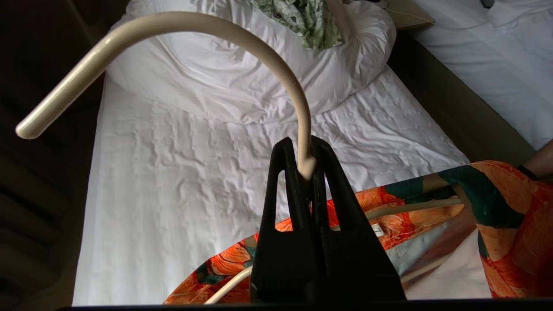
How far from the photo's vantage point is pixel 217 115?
1.019 meters

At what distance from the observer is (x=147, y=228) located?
78.8cm

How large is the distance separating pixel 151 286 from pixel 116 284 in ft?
0.293

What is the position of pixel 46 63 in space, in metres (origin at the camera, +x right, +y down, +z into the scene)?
(-1.279, -0.531, 1.573)

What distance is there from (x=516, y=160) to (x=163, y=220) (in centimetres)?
158.7

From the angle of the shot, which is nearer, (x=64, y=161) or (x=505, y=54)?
(x=505, y=54)

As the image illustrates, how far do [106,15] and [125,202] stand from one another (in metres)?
0.952

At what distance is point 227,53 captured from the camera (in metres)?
0.875

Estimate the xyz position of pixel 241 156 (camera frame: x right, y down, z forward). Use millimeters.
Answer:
(-107, -6, 935)

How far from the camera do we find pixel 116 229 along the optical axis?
2.591 feet

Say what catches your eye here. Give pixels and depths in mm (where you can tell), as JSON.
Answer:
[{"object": "hanger", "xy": [276, 69]}, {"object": "green-and-white leafy cloth", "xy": [302, 17], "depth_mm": 867}, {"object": "bunched white duvet", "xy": [242, 77], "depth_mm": 920}]

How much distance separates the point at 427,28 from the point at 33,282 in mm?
2492

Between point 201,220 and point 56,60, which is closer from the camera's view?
point 201,220

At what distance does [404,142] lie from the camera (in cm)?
93.1

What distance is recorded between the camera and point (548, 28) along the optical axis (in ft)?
3.772

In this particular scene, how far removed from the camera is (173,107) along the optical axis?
1.088 meters

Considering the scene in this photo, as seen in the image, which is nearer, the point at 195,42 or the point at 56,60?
the point at 195,42

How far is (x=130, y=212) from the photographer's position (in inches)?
32.28
